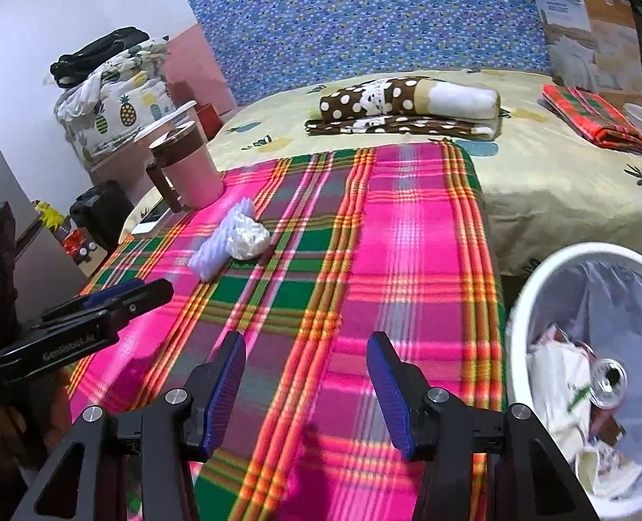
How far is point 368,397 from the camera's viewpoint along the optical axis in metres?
0.178

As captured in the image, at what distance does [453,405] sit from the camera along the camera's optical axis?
0.071 metres

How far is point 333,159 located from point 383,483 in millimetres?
413

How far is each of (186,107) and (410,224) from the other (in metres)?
1.220

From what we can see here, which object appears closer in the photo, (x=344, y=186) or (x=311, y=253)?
(x=311, y=253)

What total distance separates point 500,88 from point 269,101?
1.014 metres

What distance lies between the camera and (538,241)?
426mm

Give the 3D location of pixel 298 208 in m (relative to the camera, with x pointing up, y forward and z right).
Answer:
(0.065, 0.370, -0.027)

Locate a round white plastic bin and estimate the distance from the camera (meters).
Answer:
(549, 274), 0.195 meters

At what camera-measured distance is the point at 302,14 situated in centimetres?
100.5

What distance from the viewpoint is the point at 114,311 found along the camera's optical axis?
0.476ft

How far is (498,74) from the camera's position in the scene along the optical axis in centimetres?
89.3

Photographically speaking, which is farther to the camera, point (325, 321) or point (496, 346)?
point (325, 321)

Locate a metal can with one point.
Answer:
[609,382]

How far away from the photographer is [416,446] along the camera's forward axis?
2.43 inches

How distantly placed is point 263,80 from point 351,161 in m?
1.227

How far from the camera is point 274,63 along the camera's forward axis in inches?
48.11

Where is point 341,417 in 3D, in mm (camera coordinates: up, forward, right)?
(-101, 172, 14)

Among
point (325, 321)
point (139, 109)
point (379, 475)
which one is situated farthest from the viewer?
point (139, 109)
